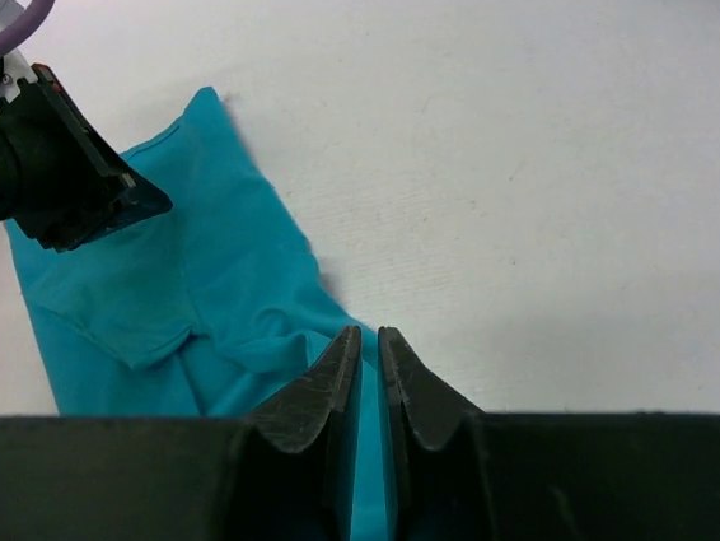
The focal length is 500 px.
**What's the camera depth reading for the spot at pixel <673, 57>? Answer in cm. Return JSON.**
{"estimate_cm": 37.8}

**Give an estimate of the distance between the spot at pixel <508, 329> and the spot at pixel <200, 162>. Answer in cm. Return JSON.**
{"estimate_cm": 28.5}

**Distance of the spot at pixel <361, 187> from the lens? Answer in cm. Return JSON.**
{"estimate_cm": 39.4}

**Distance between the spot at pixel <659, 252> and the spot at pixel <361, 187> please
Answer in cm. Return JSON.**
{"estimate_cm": 21.4}

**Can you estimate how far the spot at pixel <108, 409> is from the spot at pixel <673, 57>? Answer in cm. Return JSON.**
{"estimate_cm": 49.9}

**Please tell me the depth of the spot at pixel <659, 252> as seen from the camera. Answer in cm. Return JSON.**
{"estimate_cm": 31.9}

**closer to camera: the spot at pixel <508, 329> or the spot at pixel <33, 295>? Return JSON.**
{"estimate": "spot at pixel <508, 329>"}

